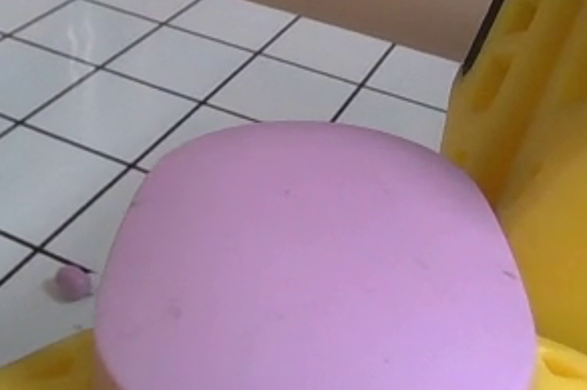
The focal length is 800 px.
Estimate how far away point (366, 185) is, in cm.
8.2
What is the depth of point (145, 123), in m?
0.61
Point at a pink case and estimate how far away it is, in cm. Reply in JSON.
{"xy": [316, 346], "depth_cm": 6.2}
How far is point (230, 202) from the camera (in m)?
0.08
